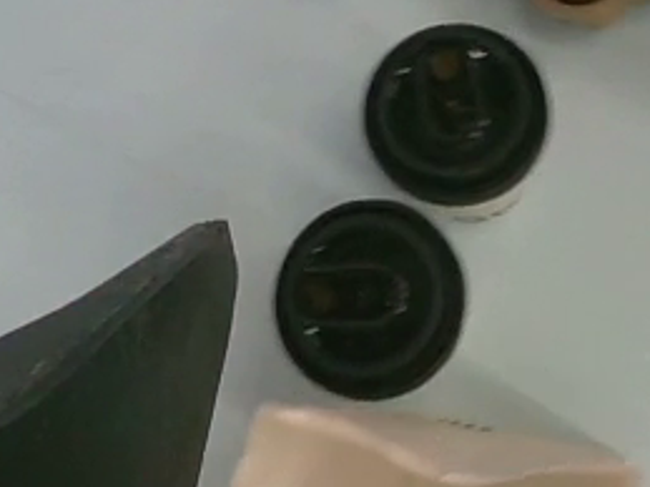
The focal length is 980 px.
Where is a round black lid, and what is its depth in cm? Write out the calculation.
Position in the image: (372, 279)
Endpoints: (370, 202), (370, 400)
Span in the image = 400 - 202 = 198 px
Actual span ~ 9.0 cm
Distance = focal length * actual span / span in the image = 980 * 9.0 / 198 = 44.5 cm
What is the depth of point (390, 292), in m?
0.441
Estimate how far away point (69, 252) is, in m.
0.585
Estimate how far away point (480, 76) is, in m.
0.469
